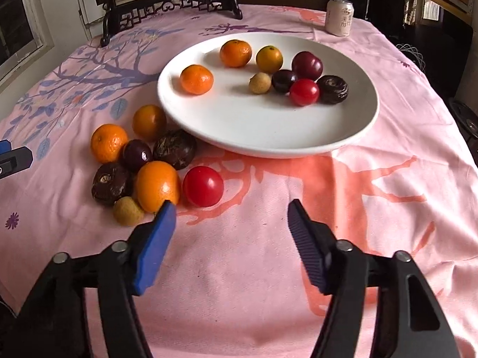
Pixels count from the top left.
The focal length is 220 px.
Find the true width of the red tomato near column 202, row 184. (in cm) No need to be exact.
3 cm
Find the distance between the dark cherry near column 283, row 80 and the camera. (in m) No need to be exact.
0.23 m
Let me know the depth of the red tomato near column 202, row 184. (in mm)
149 mm
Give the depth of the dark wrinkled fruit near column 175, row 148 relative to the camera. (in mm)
178 mm
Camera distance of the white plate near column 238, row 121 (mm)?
217 mm
